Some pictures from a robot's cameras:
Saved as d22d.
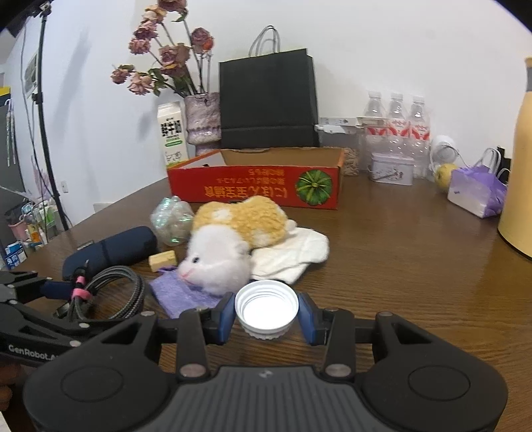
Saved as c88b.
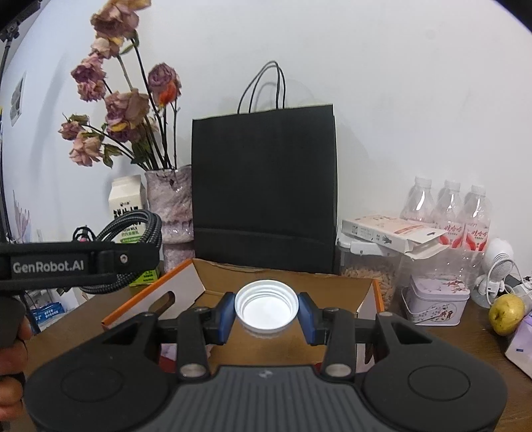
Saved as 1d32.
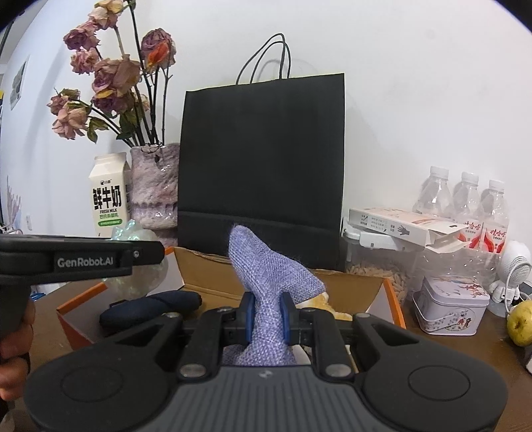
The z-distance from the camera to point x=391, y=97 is 0.323 m.
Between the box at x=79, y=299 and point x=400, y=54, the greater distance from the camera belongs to point x=400, y=54.
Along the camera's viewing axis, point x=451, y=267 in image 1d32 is 0.315 m out.
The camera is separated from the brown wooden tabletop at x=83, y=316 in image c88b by 0.363 m.
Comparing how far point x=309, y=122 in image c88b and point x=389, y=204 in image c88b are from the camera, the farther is point x=389, y=204 in image c88b.
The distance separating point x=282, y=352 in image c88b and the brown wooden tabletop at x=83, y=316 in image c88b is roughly 0.378 m.
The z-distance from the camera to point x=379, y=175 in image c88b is 0.413 m.
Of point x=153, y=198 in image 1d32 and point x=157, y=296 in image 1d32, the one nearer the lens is point x=157, y=296 in image 1d32.
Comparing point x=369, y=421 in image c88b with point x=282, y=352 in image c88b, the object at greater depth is point x=282, y=352 in image c88b.
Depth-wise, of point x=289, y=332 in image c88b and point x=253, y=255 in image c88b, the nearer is point x=289, y=332 in image c88b.
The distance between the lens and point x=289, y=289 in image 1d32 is 0.148 m.
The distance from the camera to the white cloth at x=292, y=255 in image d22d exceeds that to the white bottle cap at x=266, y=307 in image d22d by 0.106 m.
